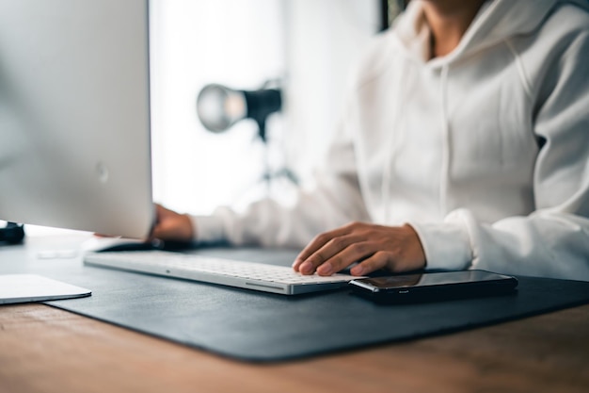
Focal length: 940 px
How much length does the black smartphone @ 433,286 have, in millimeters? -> Probably 135 mm.
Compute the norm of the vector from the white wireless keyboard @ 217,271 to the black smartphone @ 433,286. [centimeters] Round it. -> ~20 cm
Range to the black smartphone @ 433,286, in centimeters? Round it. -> I'd estimate 77 cm.
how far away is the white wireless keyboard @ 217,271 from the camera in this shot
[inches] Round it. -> Its depth is about 34 in.
